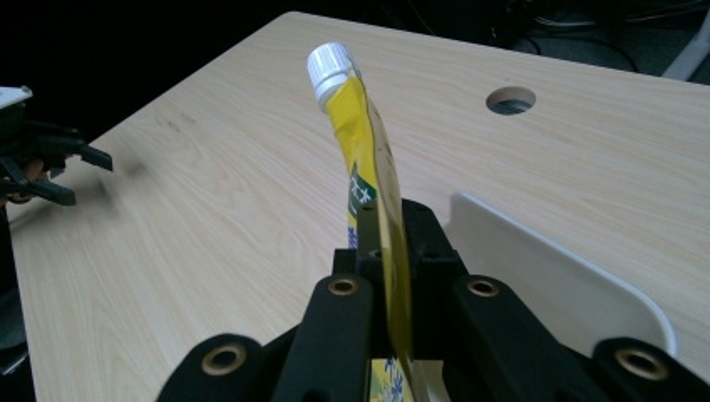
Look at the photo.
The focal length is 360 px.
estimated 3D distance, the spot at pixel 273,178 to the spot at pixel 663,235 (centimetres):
35.1
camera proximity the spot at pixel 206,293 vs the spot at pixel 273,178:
spot at pixel 206,293
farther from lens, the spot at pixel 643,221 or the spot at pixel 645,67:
spot at pixel 645,67
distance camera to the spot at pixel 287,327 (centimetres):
29.3
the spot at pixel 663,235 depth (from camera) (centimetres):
25.1
